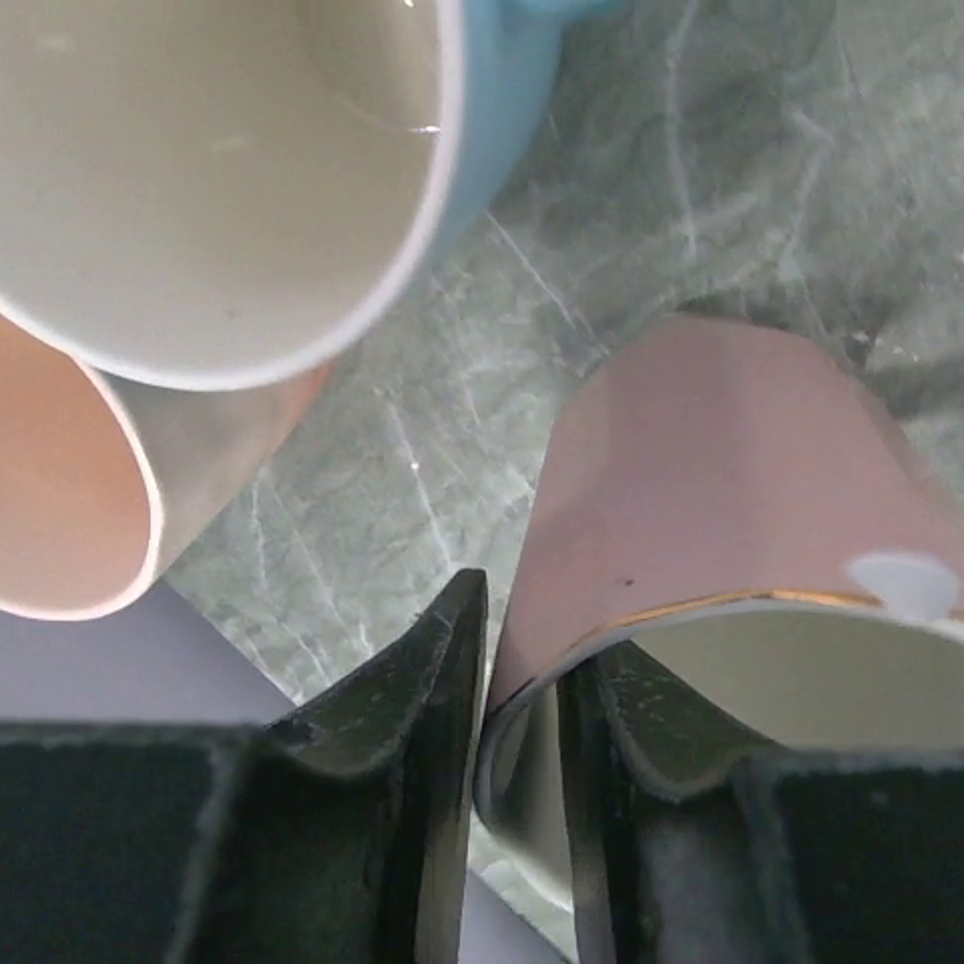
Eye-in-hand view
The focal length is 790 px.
1. Could you check whether the light blue cup at 173,185 is right or left of the gripper in this image?
left
2. Relative to the light blue cup at 173,185, is the tan cup at 53,480 farther from or closer to the camera?
farther
3. Looking across the image horizontally, which side of the tan cup at 53,480 are the gripper fingers on?
right
4. If someone slid the tan cup at 53,480 over to the light blue cup at 173,185, would it travel up or down in the frame?
up
